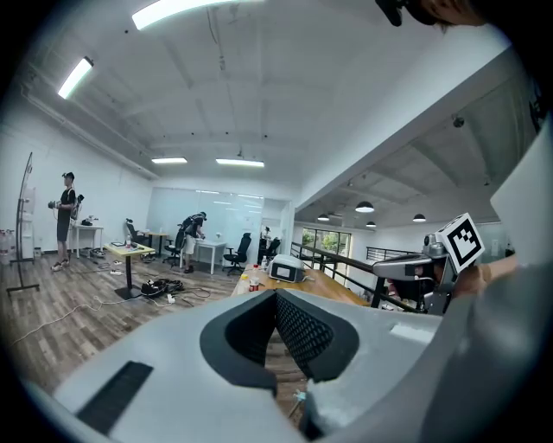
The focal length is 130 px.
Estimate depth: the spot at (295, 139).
In camera coordinates, the spot at (295, 139) has a depth of 324.1 centimeters.
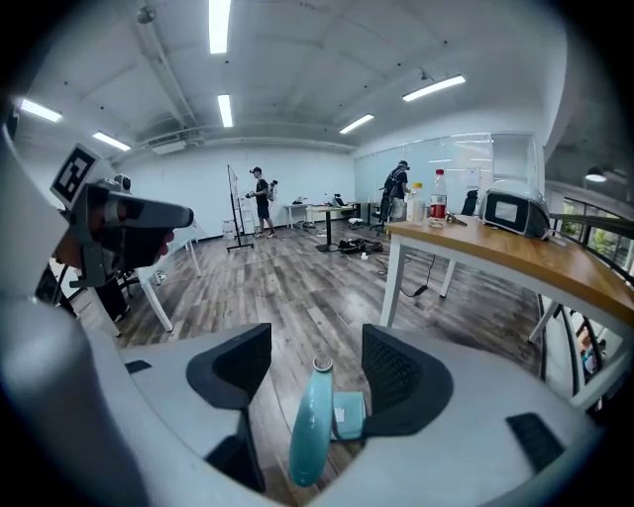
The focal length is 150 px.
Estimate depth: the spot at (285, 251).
In camera coordinates, the spot at (285, 251) has a depth of 273.7 centimeters.
